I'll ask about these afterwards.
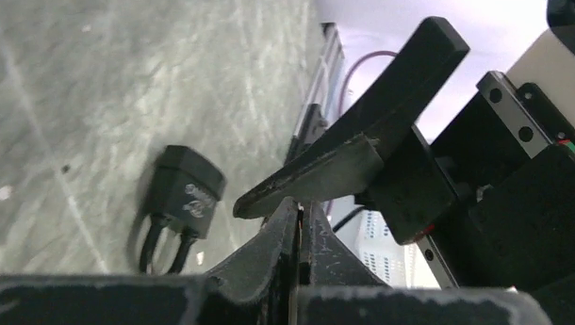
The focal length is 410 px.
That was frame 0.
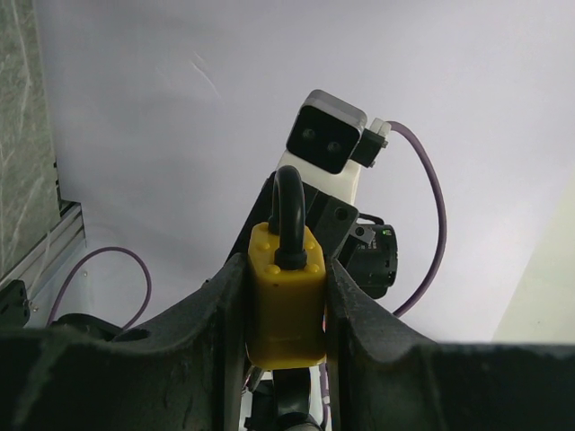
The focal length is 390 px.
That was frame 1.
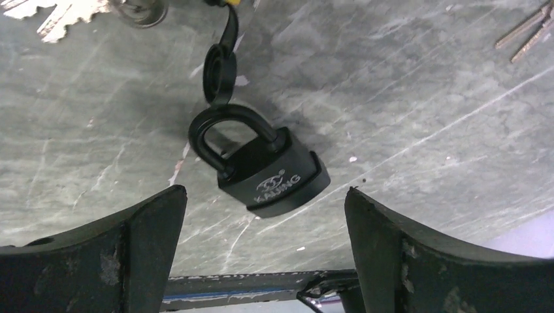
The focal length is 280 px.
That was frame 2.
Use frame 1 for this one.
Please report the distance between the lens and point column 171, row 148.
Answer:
Roughly 63.1cm.
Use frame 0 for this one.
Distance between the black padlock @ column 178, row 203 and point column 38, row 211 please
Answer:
It comes to 7.9cm.
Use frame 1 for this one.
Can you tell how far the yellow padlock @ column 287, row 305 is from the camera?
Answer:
Approximately 12.3cm.
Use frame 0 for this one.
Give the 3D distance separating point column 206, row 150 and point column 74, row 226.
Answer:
12.9cm or so.
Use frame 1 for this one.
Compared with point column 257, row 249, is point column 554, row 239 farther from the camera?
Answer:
yes
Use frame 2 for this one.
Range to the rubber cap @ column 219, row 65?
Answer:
The rubber cap @ column 219, row 65 sits about 10.3cm away.
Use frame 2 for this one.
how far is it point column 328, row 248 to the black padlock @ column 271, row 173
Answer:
I get 23.2cm.
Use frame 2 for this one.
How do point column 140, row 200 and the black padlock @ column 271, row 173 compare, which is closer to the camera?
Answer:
It's the black padlock @ column 271, row 173.
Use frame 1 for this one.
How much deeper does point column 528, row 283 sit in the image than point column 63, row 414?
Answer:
Approximately 88.8cm.
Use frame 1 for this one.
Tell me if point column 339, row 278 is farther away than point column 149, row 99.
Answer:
no
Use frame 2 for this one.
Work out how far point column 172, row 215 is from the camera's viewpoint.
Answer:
Depth: 13.0cm.
